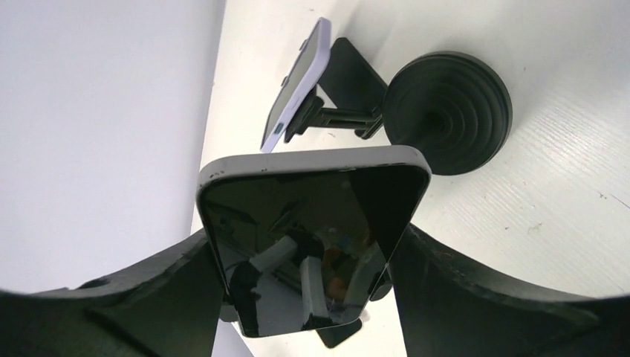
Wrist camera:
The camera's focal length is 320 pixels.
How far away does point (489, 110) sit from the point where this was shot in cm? approx. 29 cm
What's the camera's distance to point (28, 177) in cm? approx. 51 cm
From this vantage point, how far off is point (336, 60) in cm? approx. 40 cm
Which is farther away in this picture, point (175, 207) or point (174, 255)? point (175, 207)
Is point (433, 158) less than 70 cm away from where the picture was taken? yes
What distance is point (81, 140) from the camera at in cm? approx. 53 cm
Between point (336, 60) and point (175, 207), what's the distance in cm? approx. 64 cm
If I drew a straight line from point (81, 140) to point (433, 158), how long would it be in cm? approx. 55 cm
